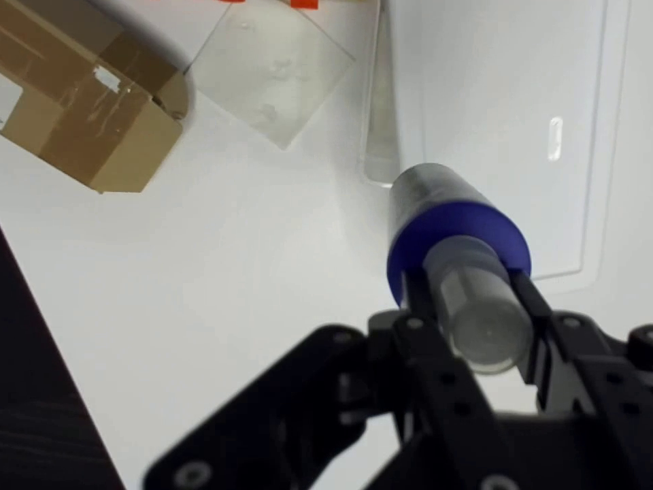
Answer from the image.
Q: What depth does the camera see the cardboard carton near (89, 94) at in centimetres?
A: The cardboard carton near (89, 94) sits about 46.5 centimetres away.
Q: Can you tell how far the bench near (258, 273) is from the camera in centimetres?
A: Looks like 62.5 centimetres.
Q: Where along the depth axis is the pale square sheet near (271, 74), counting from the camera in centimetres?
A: About 52.1 centimetres.
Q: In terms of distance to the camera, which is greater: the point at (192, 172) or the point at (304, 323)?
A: The farther one is the point at (304, 323).
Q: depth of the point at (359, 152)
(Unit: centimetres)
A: 56.4 centimetres from the camera.
